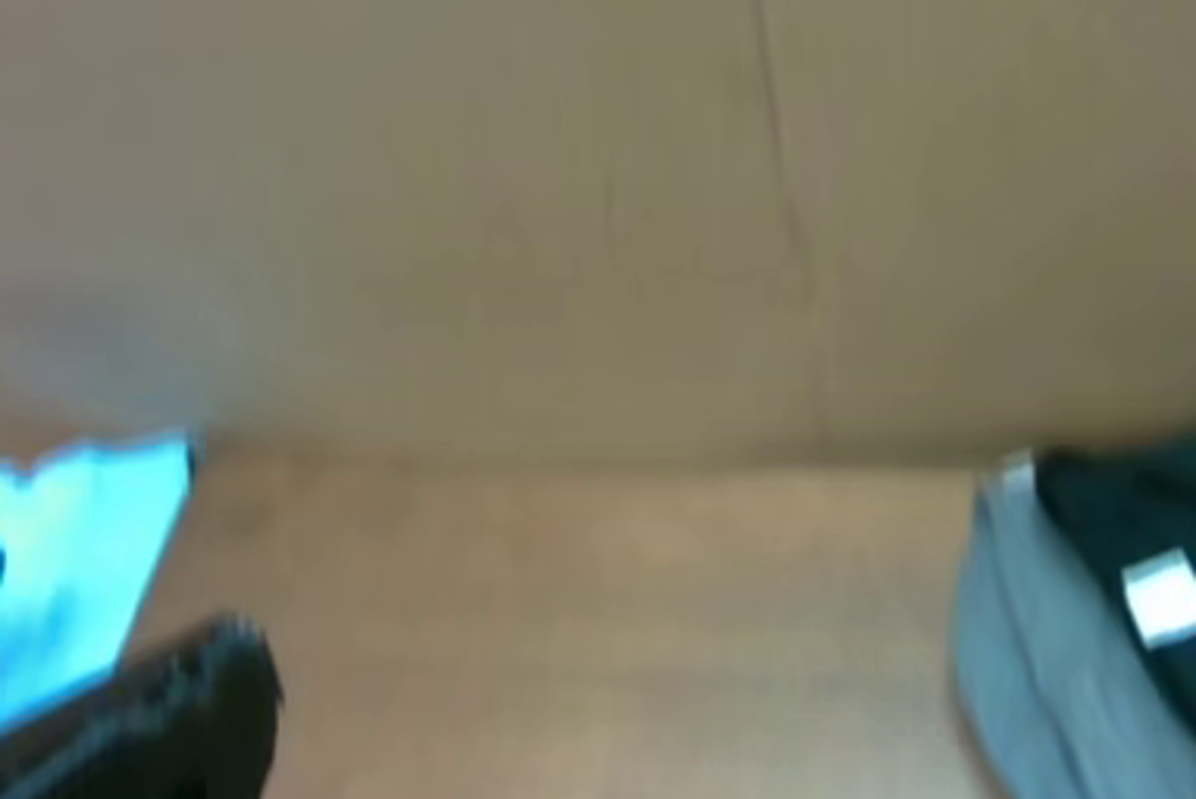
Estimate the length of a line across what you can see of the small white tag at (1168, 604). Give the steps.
True span ≈ 3.7 cm
Endpoints: (1153, 560), (1179, 637)
Span in pixels = √((1179 − 1153)² + (637 − 560)²) = 81 px
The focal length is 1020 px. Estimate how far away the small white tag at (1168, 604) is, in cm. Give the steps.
Depth = focal length × true span ÷ span in pixels = 1020 × 3.7 ÷ 81 = 46.6 cm
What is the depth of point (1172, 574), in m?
0.499
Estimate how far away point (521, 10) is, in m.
0.505
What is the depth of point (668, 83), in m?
0.527
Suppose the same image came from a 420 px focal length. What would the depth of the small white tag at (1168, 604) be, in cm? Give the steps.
Depth = focal length × true span ÷ span in pixels = 420 × 3.7 ÷ 81 = 19.2 cm
